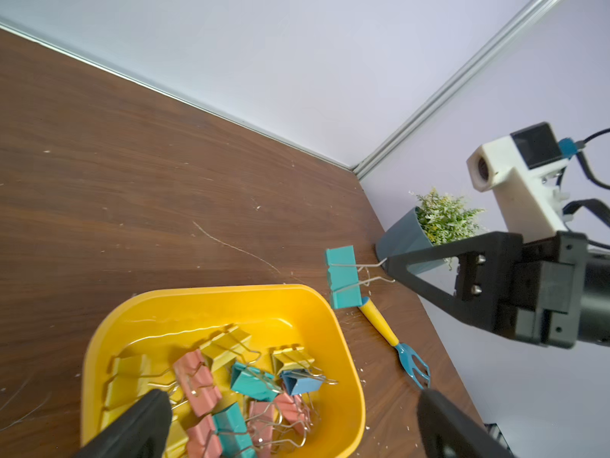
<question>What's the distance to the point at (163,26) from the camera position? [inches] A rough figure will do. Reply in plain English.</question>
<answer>From the lens, the point at (163,26) is about 15 inches away.</answer>
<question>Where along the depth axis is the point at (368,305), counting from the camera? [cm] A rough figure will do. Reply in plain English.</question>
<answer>The point at (368,305) lies at roughly 46 centimeters from the camera.</answer>
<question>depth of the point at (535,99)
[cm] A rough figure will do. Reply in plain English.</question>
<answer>From where the picture was taken, the point at (535,99) is about 60 centimeters away.</answer>
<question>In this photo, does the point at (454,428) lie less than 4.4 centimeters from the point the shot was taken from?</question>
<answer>no</answer>
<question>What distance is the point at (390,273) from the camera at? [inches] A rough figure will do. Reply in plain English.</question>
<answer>Seen from the camera, the point at (390,273) lies at a depth of 9 inches.</answer>
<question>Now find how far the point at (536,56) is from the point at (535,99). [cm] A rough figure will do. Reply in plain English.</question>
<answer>The real-world distance between the point at (535,99) and the point at (536,56) is approximately 8 centimeters.</answer>
